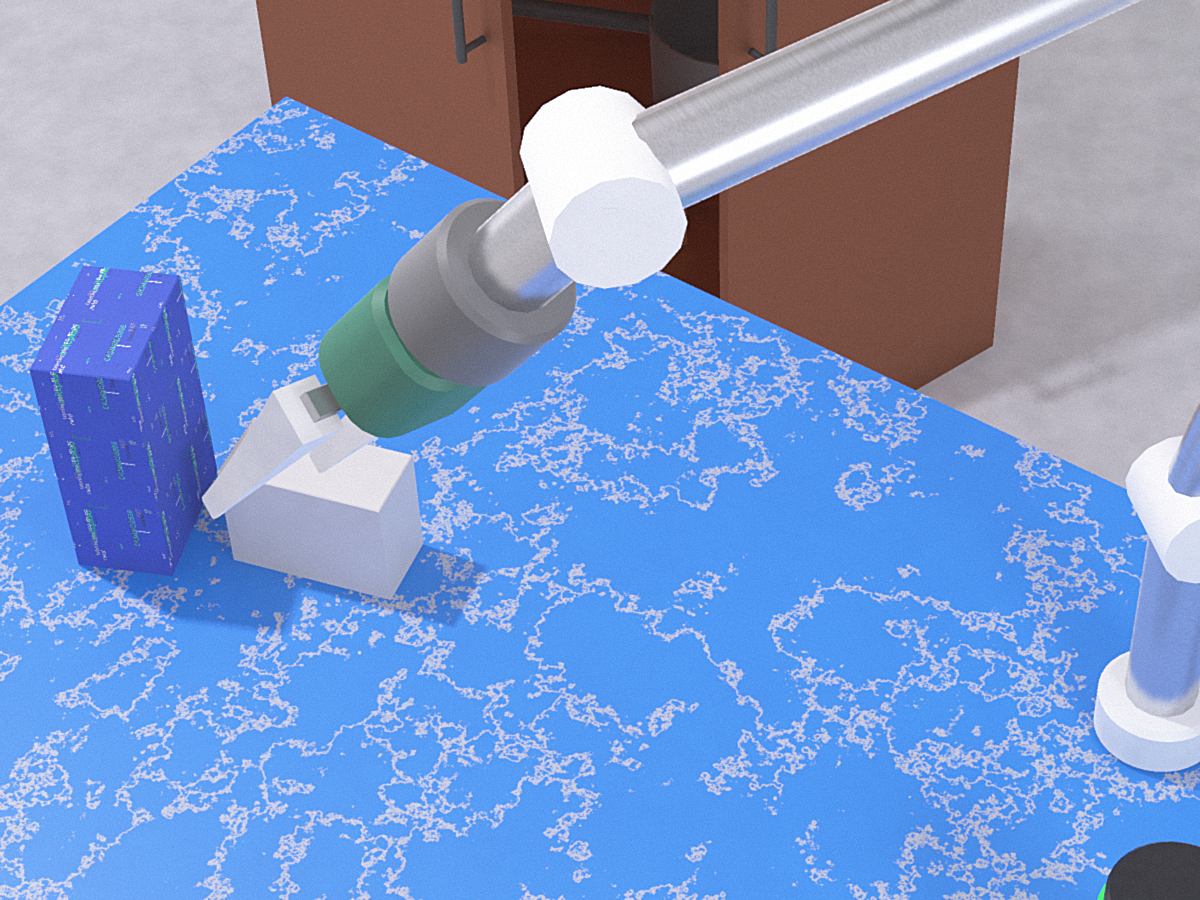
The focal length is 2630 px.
Prompt: Distance of the box seen at (333, 521) relative to point (395, 120)? In meters, please. Reply in plain English.
Response: Measured in 3D, the distance from point (395, 120) to the box seen at (333, 521) is 1.24 m.

Prompt: is point (1191, 895) nearer to camera compared to point (1174, 836)
Write 1 for yes and 0 for no.
Response: 1

Prompt: For point (1102, 895) and point (28, 359), whose distance to the camera is larger? Reply in plain English.
Response: Of point (1102, 895) and point (28, 359), the more distant from the viewpoint is point (28, 359).

Prompt: Is point (115, 383) in front of point (395, 120), as seen from the camera? Write 1 for yes and 0 for no.
Response: 1

Prompt: Please determine how far apart point (1102, 895) and point (115, 383) are. In meters, please. Reply in plain English.
Response: The direct distance between point (1102, 895) and point (115, 383) works out to 0.64 m.

Prompt: How far off is the box seen at (333, 521) from whoever took this picture? In meters, please. Reply in plain English.
Response: The distance between the lens and the box seen at (333, 521) is 1.61 m.

